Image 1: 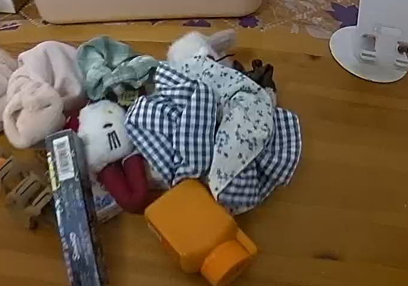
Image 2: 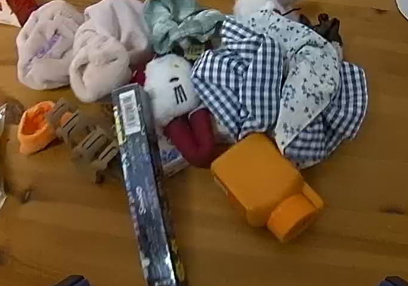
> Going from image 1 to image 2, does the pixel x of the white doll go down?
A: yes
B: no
B: no
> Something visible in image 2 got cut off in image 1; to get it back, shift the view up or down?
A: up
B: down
B: down
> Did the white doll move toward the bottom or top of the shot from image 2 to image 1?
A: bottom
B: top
A: bottom
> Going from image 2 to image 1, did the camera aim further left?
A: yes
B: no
B: no
